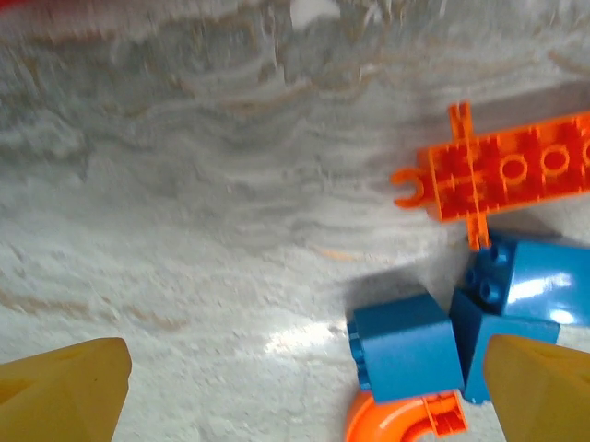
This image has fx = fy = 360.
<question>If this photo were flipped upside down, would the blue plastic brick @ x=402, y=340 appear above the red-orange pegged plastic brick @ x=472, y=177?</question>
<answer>Yes.</answer>
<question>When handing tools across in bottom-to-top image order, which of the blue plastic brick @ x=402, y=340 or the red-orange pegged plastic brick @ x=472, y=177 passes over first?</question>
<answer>The blue plastic brick.</answer>
